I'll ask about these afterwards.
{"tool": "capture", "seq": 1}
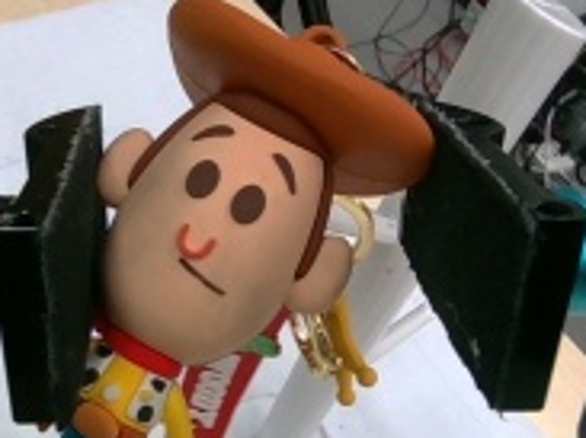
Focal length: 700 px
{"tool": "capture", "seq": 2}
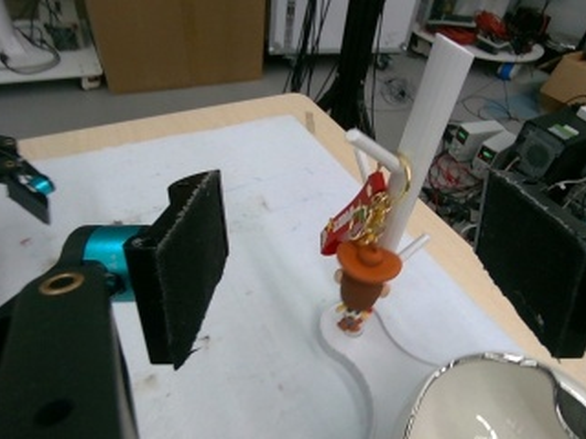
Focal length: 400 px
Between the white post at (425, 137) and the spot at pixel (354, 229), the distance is 73 mm.
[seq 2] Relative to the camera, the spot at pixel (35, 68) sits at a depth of 1767 mm.
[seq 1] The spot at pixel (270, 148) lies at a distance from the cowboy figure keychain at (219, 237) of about 16 mm.
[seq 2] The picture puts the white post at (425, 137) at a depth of 202 mm.
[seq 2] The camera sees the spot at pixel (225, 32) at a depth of 1853 mm.
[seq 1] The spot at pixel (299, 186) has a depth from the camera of 101 mm.
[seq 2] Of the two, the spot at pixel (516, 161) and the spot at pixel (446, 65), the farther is the spot at pixel (516, 161).
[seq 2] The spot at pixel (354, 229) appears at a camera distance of 248 mm.
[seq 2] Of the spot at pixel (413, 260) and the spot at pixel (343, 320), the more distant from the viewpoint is the spot at pixel (413, 260).
